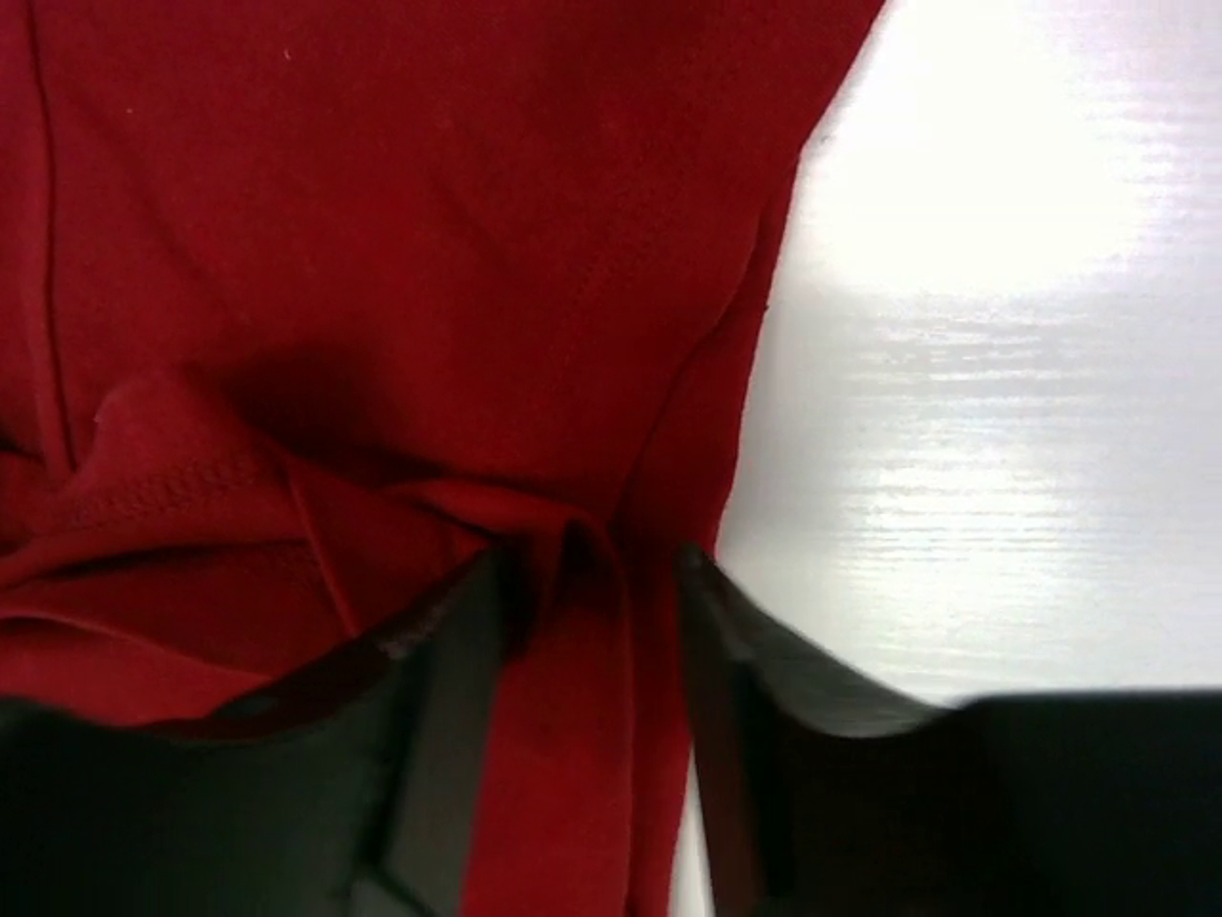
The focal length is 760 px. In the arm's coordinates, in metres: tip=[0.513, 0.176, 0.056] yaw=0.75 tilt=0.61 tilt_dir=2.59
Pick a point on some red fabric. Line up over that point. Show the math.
Red fabric: pixel (379, 285)
Going straight down, the gripper lands at: (591, 554)
Offset right in the picture ≈ -0.043 m
Offset up in the picture ≈ 0.052 m
Picture right, in the arm's axes = (cos(yaw), sin(yaw)) = (cos(0.75), sin(0.75)) = (0.732, 0.682)
Picture up, in the arm's axes = (-sin(yaw), cos(yaw)) = (-0.682, 0.732)
Move = offset right × picture right + offset up × picture up = -0.043 × (0.732, 0.682) + 0.052 × (-0.682, 0.732) = (-0.067, 0.009) m
New position = tip + move = (0.513, 0.176) + (-0.067, 0.009) = (0.446, 0.185) m
Length of the move = √((-0.067)² + 0.009²) = 0.068 m
Lined up before the move (within 0.02 m)? 0.068 ≥ 0.02, so no
